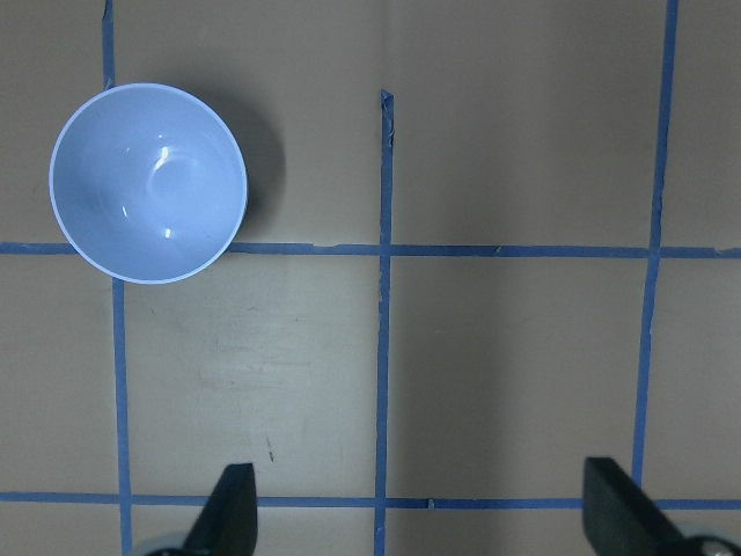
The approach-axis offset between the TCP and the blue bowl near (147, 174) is 31 cm.
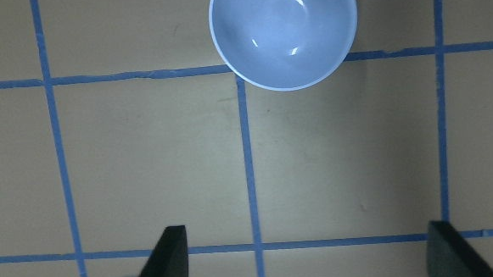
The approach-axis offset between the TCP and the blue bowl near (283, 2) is 31 cm.
